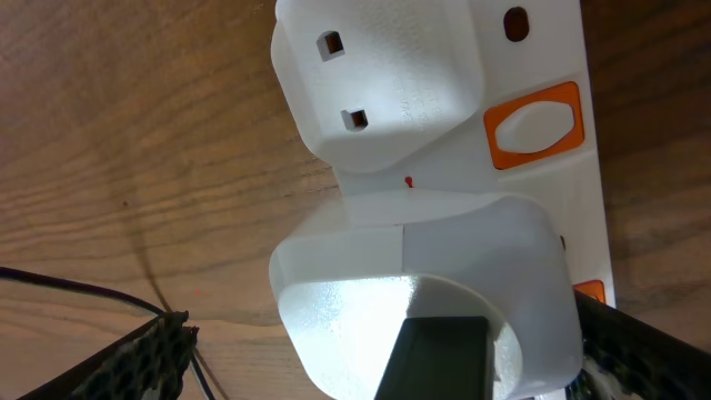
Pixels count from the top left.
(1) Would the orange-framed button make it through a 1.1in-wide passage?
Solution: yes
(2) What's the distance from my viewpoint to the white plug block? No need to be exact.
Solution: The white plug block appears at a camera distance of 3in.
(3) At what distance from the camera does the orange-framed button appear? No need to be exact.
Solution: The orange-framed button sits 3in from the camera.
